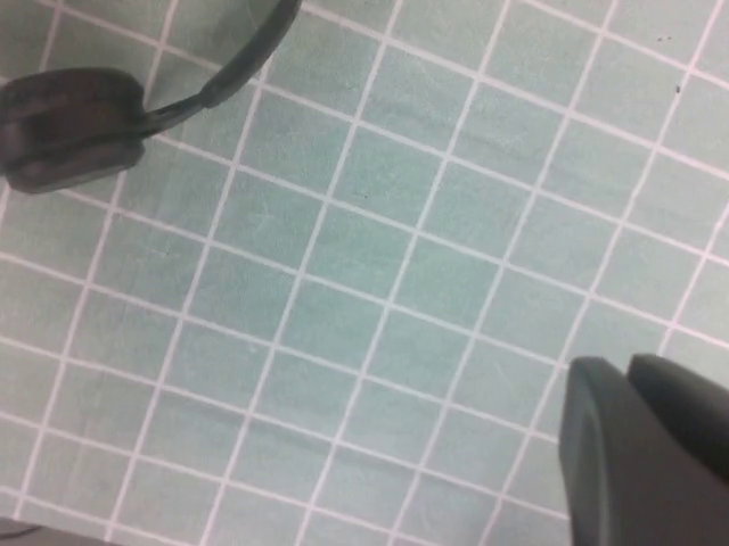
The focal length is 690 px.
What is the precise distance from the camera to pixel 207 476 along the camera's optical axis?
34.2cm

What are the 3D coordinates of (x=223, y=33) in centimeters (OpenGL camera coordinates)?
(-5.9, 11.1, -31.1)

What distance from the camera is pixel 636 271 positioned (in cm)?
33.8

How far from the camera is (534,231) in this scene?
13.05 inches

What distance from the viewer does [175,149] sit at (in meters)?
0.316

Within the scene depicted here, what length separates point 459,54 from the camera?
31.7 cm

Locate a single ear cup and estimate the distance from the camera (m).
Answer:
[68, 125], 0.266 m

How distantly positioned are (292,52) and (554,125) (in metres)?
0.126

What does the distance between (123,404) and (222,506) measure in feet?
0.232

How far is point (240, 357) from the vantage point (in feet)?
1.093

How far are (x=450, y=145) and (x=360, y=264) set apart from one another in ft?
0.231

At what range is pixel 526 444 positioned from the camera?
1.142 feet

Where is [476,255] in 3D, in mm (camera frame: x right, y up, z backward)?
(58, 12, -331)

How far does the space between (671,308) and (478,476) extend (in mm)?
127

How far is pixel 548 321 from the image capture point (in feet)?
1.110
